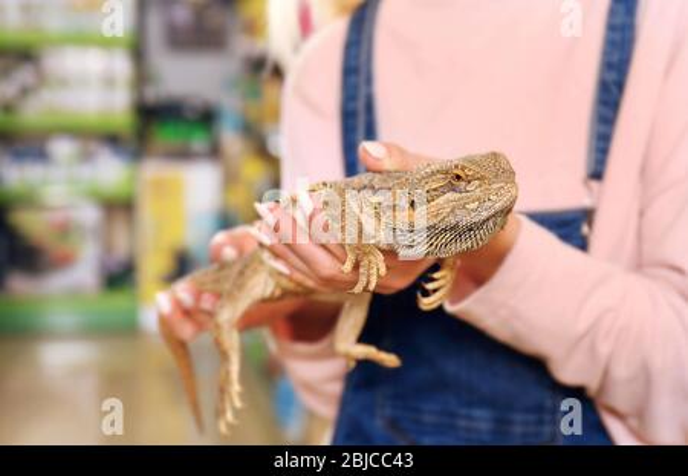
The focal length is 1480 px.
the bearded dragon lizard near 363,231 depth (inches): 41.0
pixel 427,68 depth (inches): 48.7
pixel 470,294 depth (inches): 48.0
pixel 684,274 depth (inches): 47.1
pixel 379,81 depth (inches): 50.5
